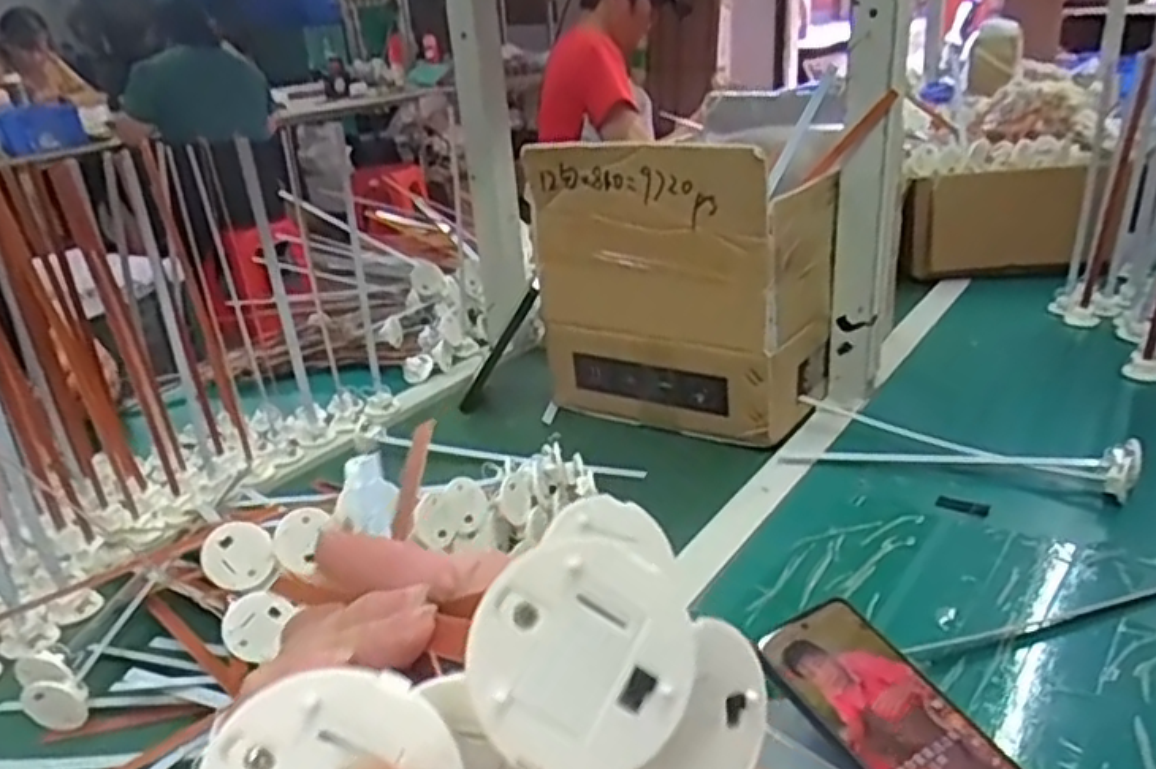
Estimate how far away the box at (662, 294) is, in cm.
88.3
